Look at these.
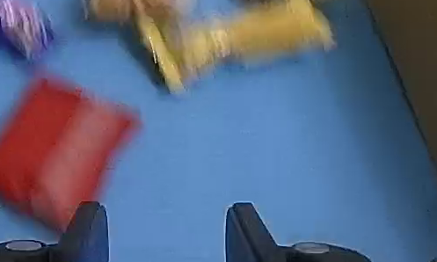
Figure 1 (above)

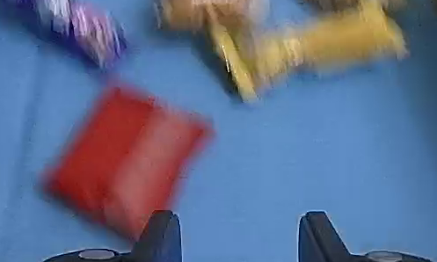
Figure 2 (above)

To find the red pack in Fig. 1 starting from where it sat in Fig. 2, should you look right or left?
left
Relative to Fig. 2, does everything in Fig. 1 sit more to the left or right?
left
